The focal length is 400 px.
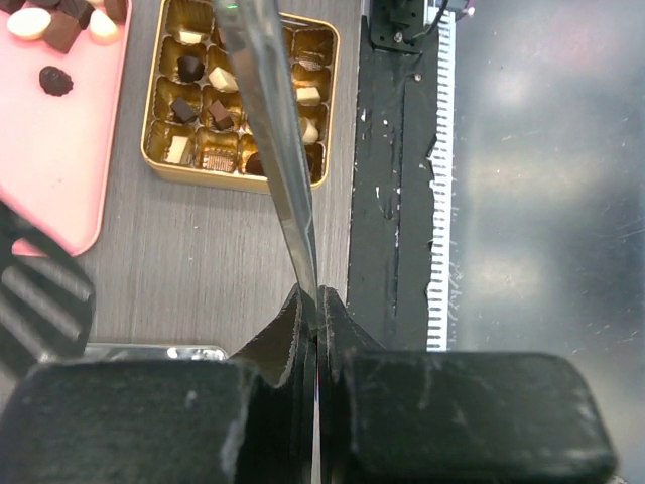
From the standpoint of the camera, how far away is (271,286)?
438mm

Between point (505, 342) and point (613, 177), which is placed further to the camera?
point (613, 177)

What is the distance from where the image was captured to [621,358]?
1.717 ft

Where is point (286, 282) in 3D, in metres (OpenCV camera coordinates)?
(-0.041, 0.043, 0.443)

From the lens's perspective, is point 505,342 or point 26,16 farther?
point 505,342

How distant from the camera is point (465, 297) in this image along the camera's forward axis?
0.484 metres

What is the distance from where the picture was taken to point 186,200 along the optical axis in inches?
16.81

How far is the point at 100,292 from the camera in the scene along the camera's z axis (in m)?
0.401

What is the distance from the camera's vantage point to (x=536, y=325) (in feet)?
1.646

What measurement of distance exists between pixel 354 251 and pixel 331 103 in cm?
16.5

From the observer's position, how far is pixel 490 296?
0.492 metres

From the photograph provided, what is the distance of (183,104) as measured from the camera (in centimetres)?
40.3

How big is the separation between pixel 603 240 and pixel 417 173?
0.284 m

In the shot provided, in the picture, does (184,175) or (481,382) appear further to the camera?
(184,175)

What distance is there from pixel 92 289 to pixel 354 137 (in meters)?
0.331

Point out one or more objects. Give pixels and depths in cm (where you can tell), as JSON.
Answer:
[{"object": "gold gridded tin", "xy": [242, 96]}, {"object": "pink tray", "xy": [60, 150], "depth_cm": 40.2}]

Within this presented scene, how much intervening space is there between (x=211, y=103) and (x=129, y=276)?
200mm

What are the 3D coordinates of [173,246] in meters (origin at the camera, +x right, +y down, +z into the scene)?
(-0.159, 0.003, 0.420)
